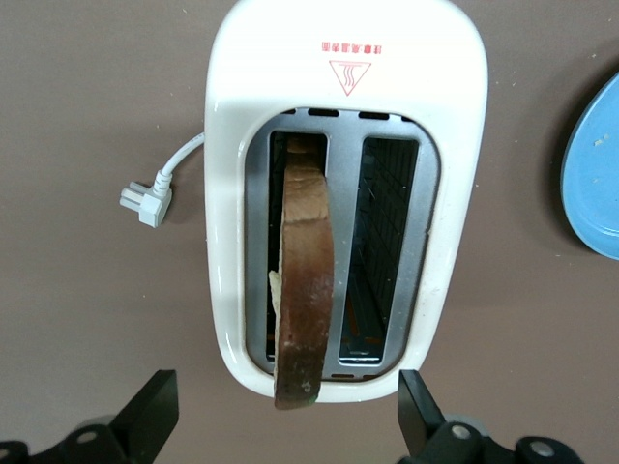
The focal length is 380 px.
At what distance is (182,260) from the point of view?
0.360 m

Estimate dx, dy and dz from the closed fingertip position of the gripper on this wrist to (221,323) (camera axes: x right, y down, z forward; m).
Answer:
(-0.038, -0.016, 0.034)

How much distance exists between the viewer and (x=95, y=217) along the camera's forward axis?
34.0 cm

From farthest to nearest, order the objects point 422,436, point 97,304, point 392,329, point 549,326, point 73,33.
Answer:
point 549,326
point 97,304
point 73,33
point 392,329
point 422,436

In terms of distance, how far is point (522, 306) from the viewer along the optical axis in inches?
15.48

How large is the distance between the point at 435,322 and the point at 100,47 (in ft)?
1.024

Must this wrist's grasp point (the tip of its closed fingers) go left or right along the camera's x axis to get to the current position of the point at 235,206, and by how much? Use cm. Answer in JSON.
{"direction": "left", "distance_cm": 2.5}

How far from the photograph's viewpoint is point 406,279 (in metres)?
0.193

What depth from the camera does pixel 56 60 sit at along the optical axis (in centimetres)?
28.9

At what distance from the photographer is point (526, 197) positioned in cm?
34.5

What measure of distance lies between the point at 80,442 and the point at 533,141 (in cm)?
36.7

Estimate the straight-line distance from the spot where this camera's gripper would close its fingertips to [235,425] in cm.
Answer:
34.0

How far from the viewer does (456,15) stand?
150mm

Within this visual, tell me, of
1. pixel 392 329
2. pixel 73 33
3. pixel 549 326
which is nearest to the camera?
pixel 392 329

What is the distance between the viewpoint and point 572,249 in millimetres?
368

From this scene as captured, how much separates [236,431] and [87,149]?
355 millimetres

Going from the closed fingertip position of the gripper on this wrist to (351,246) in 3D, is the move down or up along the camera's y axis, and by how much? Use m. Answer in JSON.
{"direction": "up", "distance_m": 0.057}

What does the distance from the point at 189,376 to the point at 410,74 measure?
1.278 ft

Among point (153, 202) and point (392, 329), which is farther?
point (153, 202)

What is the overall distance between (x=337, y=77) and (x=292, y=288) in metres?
0.086

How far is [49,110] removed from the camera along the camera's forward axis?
0.304m

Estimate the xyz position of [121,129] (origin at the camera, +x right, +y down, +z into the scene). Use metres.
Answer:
(-0.160, -0.089, 0.311)

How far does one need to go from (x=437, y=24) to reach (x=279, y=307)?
127 mm

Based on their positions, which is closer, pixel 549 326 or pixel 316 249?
pixel 316 249

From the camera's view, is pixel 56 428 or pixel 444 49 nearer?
pixel 444 49

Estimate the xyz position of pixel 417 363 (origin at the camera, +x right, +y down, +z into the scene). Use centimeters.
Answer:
(6.0, 7.3, 21.4)

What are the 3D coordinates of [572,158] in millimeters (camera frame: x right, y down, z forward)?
(218, -66, 312)
